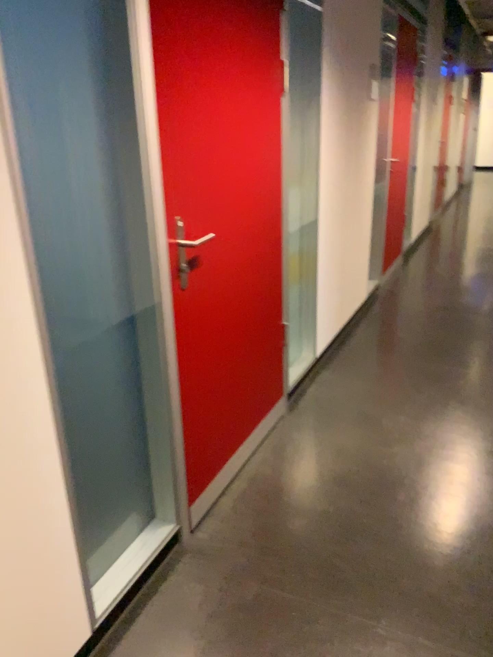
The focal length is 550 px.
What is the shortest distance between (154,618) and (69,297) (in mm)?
1005

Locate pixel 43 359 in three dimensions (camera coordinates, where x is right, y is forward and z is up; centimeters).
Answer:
(-45, 122, -8)

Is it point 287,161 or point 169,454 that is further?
point 287,161

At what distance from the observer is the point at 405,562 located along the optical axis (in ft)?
6.03

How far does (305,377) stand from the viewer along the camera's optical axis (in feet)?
10.2

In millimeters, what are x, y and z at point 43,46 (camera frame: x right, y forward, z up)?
(-457, 1244, 623)

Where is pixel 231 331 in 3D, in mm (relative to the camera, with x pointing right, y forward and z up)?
(-56, 2143, -38)

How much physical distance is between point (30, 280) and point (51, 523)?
0.59 metres

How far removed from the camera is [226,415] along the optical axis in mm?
2213

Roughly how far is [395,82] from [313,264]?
2.40 meters

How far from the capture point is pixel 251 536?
1969mm

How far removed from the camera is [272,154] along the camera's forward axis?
2.31 m

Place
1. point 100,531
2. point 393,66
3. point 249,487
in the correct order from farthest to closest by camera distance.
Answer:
point 393,66
point 249,487
point 100,531

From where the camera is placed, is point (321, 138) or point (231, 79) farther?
point (321, 138)

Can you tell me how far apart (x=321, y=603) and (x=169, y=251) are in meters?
1.18

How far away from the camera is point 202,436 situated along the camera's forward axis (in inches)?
80.4

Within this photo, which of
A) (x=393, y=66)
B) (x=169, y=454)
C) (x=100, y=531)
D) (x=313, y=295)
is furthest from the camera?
(x=393, y=66)

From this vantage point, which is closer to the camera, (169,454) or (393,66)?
(169,454)

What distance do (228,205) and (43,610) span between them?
1371 mm

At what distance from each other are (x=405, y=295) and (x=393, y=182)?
106 centimetres

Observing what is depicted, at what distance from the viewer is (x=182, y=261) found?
1.74 meters

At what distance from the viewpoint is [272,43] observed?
2.16 meters

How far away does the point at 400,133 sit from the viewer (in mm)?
4781
